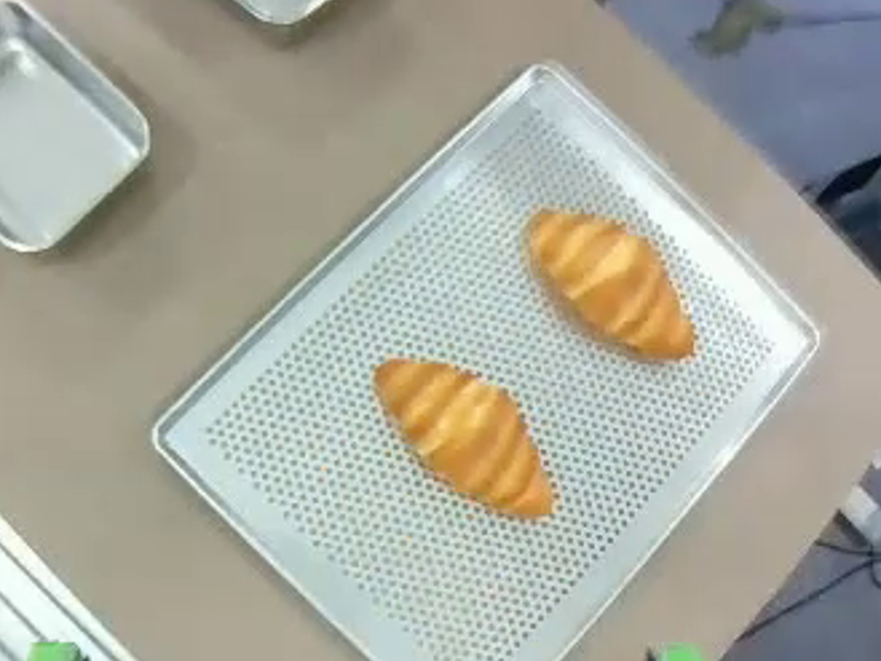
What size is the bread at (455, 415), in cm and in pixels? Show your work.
Real size ≈ 13.3 cm
Edge pixels: (410, 358), (535, 515)
Size in the image = √((535 − 410)² + (515 − 358)²) = 201 px
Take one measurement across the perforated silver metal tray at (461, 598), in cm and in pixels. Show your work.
Real size ≈ 30.8 cm
Edge pixels: (343, 241), (651, 549)
Size in the image = √((651 − 343)² + (549 − 241)²) = 436 px
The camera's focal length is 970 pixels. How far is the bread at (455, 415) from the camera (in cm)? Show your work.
Depth = focal length × real size / size in the image = 970 × 13.3 / 201 = 64.2 cm
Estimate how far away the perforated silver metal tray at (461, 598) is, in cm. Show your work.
Depth = focal length × real size / size in the image = 970 × 30.8 / 436 = 68.5 cm
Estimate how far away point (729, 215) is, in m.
0.709
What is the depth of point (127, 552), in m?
0.629
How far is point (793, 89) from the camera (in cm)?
175.4
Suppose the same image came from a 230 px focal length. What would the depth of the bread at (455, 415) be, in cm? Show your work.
Depth = focal length × real size / size in the image = 230 × 13.3 / 201 = 15.2 cm
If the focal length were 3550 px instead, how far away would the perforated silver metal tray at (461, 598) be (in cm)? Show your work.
Depth = focal length × real size / size in the image = 3550 × 30.8 / 436 = 250.8 cm
